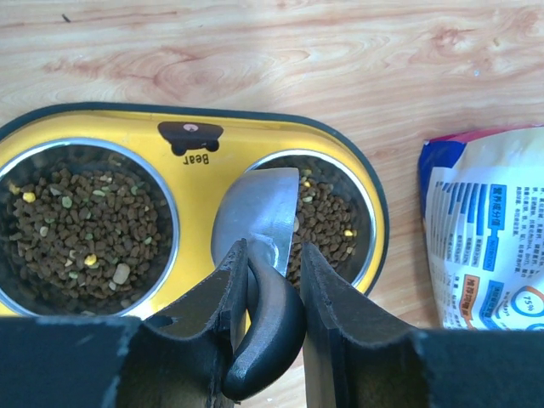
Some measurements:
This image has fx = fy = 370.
Prompt: I want the depth gap: how far behind the grey metal scoop at (257, 212) is the pet food at (83, 229) in cm? Answer in JSON.
Response: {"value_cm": 10.6}

Prompt: I want the depth gap: how far behind the spot at (517, 264) is the spot at (359, 249) in cm? Answer in JSON.
Response: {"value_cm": 6.4}

Prompt: I want the depth gap: how far behind the spot at (64, 231) is the spot at (363, 199) in cm? Answer in JSON.
Response: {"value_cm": 5.2}

Prompt: What's the camera depth reading for the spot at (335, 25) in cm? Answer in JSON.
Response: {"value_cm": 37.3}

Prompt: The grey metal scoop at (257, 212) to the spot at (394, 113), how far in cm? Answer in JSON.
Response: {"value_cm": 26.8}

